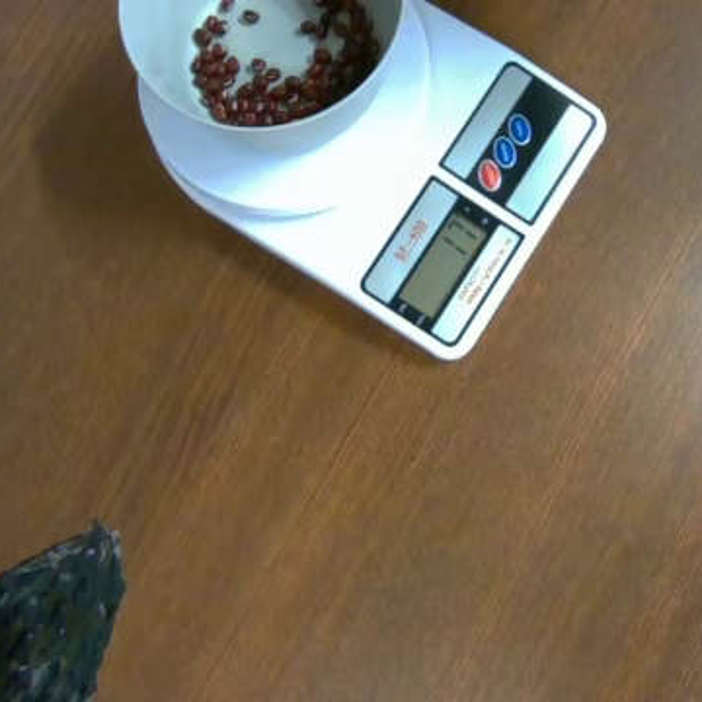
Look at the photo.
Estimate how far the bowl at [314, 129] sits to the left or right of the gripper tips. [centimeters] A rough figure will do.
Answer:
Left 5 centimeters.
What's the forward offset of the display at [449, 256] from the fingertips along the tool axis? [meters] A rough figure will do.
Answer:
0.23 meters.
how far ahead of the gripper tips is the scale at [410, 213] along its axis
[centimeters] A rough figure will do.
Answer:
24 centimeters.
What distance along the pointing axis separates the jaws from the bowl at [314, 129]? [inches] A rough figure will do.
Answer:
8 inches.
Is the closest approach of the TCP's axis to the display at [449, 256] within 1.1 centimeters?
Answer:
No.
